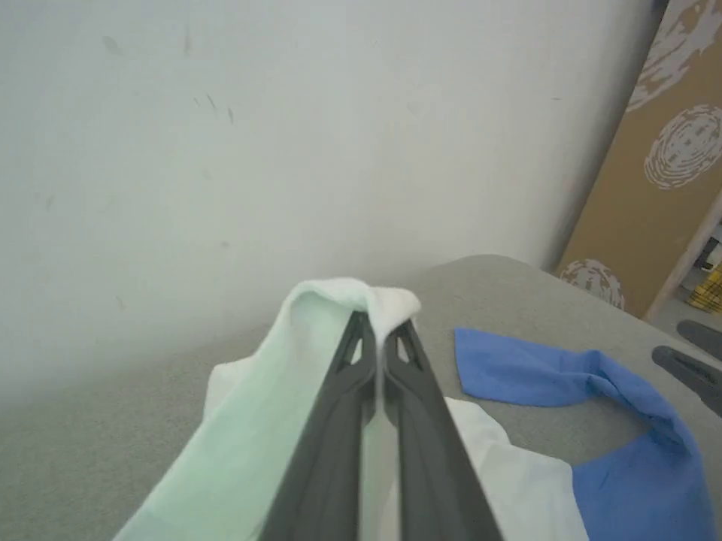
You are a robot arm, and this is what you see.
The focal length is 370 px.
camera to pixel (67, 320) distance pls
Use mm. 438 mm.
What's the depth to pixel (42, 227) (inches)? It's about 14.9 in away.
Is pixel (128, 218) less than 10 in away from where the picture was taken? no
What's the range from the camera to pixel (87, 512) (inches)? I'd say 8.5 in.
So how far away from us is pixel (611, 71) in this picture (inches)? I'd say 31.0 in.
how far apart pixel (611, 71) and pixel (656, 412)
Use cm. Roughly 83.8 cm.
